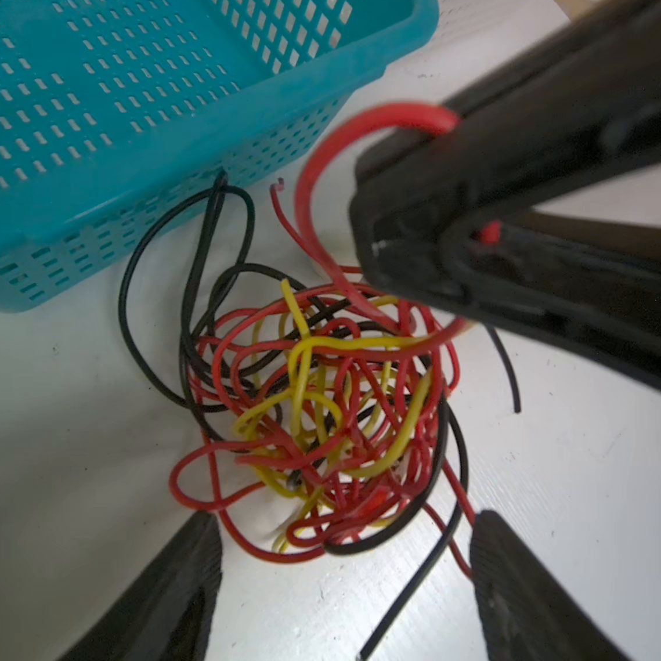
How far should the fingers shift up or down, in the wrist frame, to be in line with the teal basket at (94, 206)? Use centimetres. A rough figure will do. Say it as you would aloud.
Up six centimetres.
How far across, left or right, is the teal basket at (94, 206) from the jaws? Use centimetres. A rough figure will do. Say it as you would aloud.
Left seven centimetres.
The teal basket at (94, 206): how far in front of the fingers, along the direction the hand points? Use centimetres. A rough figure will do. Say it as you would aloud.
Four centimetres.
